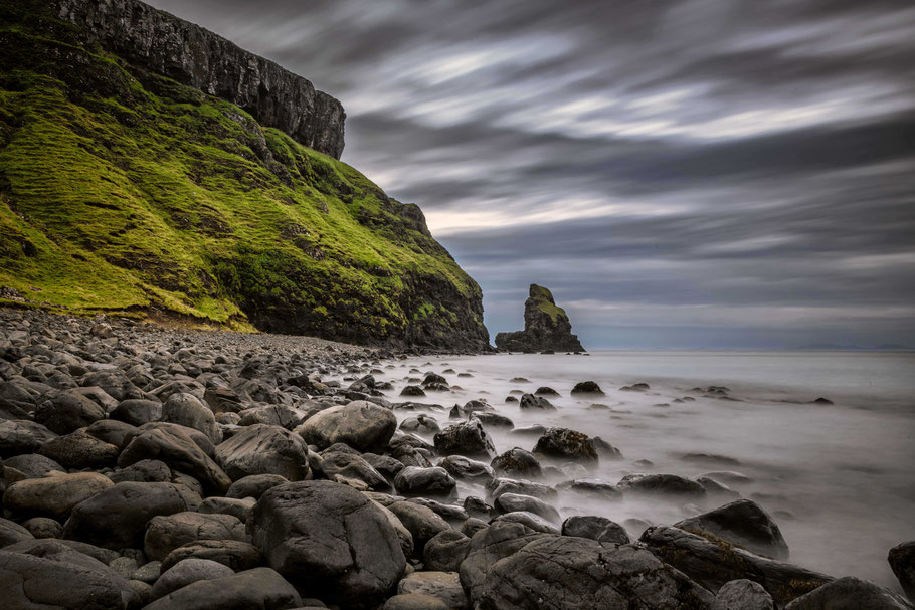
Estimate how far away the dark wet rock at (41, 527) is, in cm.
331.2
